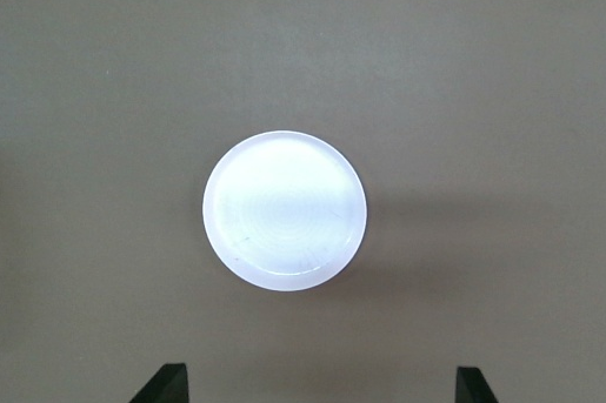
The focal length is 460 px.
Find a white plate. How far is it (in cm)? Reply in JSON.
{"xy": [284, 209], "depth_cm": 52.8}
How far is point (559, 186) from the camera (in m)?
0.530
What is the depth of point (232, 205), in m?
0.526
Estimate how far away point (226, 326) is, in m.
0.555
